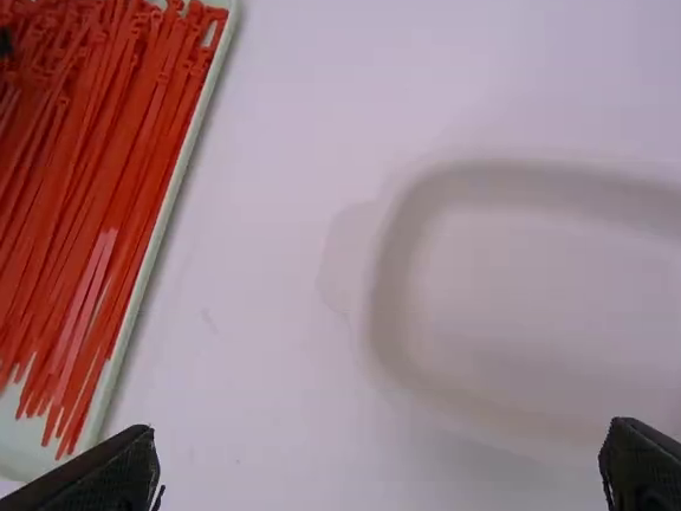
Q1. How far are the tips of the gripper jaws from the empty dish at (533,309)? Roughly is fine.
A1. 18 cm

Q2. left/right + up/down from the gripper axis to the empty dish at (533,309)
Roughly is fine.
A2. right: 8 cm, down: 5 cm

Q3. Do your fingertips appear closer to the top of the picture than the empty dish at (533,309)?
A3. no

